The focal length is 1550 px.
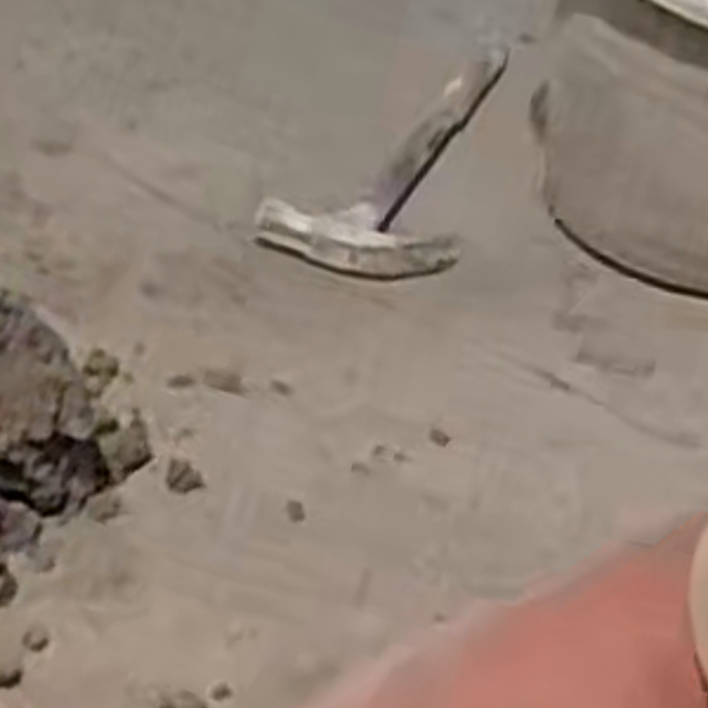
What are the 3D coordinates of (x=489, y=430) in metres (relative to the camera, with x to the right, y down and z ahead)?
(0.073, 0.042, 0.855)

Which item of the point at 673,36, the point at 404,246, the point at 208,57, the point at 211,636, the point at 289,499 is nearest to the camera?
the point at 211,636

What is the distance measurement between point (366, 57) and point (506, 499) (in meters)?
0.521

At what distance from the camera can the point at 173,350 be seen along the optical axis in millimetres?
855

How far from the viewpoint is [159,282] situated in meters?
0.933

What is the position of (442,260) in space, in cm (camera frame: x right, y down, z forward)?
(5.5, -5.8, 97.9)

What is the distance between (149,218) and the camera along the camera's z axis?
97.2 centimetres

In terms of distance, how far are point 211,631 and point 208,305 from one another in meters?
0.269

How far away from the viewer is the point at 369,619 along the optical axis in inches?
28.95

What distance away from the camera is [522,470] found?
836 mm

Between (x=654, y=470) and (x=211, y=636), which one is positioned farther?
(x=654, y=470)

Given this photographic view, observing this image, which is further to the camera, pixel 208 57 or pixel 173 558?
pixel 208 57

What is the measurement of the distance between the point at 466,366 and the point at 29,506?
0.925ft

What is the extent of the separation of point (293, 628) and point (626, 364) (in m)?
0.299

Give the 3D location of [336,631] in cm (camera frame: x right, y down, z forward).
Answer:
(-0.9, 12.9, 72.6)

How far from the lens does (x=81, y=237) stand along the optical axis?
0.935m

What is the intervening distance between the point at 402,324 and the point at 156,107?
335mm

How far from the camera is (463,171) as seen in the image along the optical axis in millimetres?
1060

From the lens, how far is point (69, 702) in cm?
64.9

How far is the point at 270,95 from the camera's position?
1166mm

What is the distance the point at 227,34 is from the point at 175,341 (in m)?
0.417

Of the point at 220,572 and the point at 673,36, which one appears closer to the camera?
the point at 220,572

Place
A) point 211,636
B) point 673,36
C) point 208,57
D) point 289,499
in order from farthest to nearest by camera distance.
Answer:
point 208,57
point 673,36
point 289,499
point 211,636
